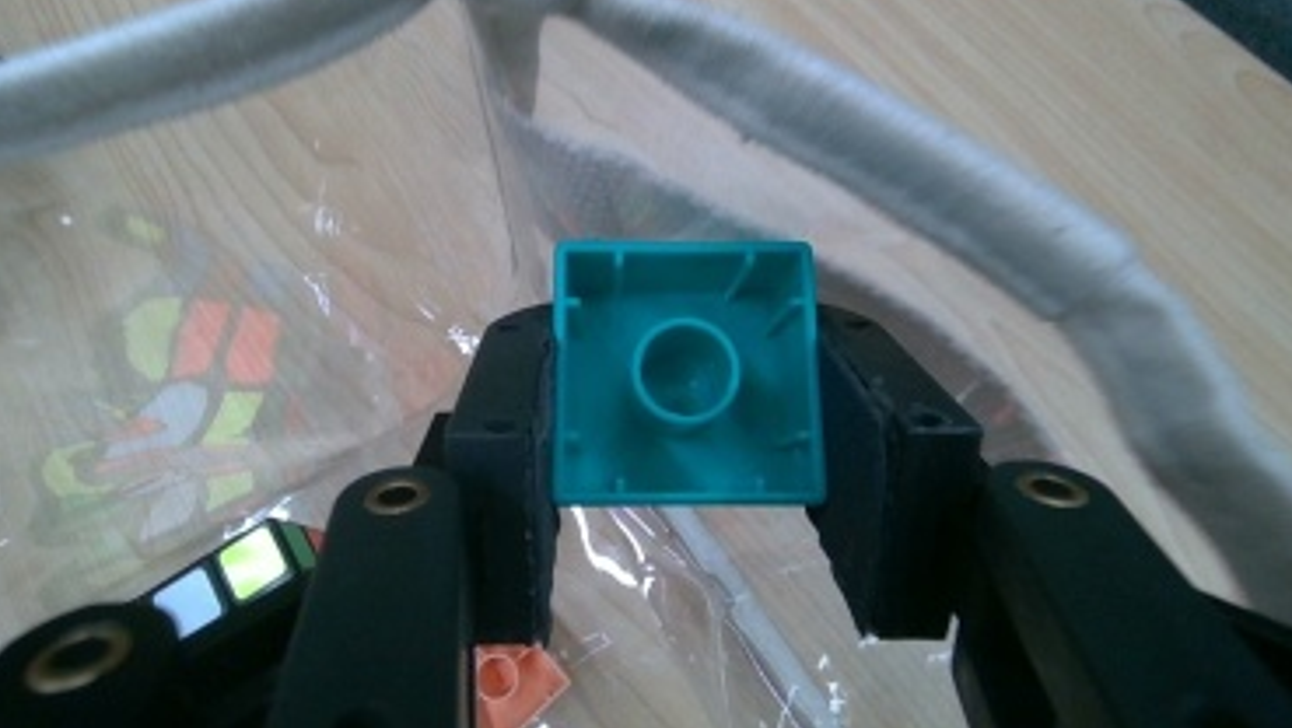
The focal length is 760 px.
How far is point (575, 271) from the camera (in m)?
0.099
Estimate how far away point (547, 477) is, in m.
0.087
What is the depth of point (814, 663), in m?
0.239
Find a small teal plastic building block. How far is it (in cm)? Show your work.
Position in the image: (688, 323)
Edge pixels: (689, 246), (689, 502)
Size in pixels = 502 - 246 = 256 px
Actual size ≈ 3.2 cm
Distance = focal length * actual size / size in pixels = 760 * 3.2 / 256 = 9.5 cm
